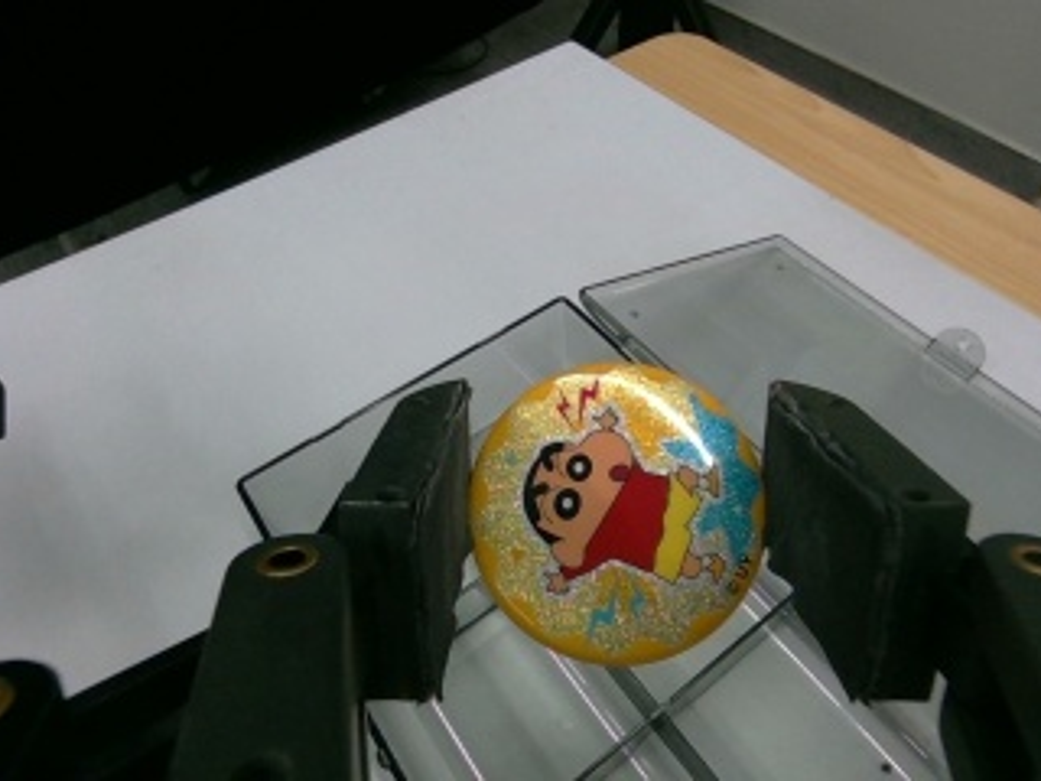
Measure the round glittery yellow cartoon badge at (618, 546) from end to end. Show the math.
Real size: about 3.7 cm
Edge pixels: (618, 366), (618, 665)
Size in the image = 665 - 366 = 299 px
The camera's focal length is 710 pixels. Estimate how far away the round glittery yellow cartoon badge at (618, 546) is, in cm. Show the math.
Depth = focal length * real size / size in the image = 710 * 3.7 / 299 = 8.8 cm
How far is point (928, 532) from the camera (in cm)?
6.6
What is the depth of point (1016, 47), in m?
1.144
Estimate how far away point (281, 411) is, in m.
0.279
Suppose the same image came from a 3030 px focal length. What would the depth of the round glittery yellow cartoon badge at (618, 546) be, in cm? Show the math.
Depth = focal length * real size / size in the image = 3030 * 3.7 / 299 = 37.5 cm
